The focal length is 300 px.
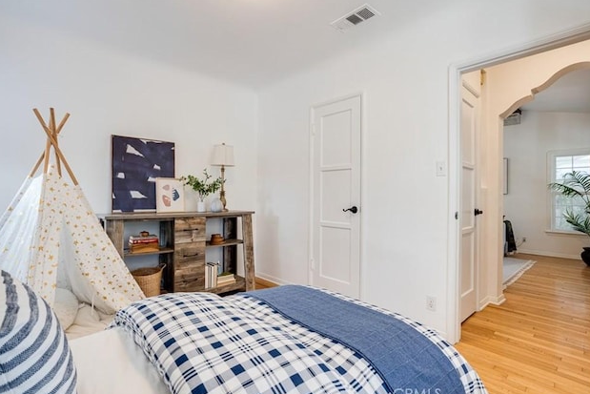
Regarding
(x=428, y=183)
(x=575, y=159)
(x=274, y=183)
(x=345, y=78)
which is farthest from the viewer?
(x=575, y=159)

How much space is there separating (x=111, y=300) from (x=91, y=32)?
89.3 inches

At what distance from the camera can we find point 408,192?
8.32 feet

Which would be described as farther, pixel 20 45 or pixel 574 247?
pixel 574 247

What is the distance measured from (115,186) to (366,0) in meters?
2.72

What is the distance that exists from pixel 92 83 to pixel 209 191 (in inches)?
58.2

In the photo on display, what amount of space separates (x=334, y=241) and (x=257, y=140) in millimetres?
1816

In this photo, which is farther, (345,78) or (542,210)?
(542,210)

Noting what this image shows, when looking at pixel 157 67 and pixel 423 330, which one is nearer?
pixel 423 330

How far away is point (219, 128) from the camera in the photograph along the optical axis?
374cm

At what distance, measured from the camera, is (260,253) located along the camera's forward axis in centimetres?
406

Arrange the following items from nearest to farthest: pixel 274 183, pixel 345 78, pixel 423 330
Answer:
pixel 423 330
pixel 345 78
pixel 274 183

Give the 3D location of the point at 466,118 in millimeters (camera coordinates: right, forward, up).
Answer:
(1571, 2748, 715)

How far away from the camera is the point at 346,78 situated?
119 inches

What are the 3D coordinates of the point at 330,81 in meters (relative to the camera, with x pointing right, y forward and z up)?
(0.37, 3.17, 1.22)

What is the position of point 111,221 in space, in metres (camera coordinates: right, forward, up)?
(-1.54, 2.50, -0.21)

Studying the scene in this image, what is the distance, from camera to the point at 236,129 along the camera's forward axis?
3.90 metres

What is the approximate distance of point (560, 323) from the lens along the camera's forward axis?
2.62 m

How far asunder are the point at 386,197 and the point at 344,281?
0.96 m

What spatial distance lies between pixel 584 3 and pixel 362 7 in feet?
4.29

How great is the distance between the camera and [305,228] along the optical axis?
3451mm

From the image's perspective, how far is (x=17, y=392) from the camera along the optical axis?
0.51 metres

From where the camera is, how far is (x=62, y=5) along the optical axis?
223 cm
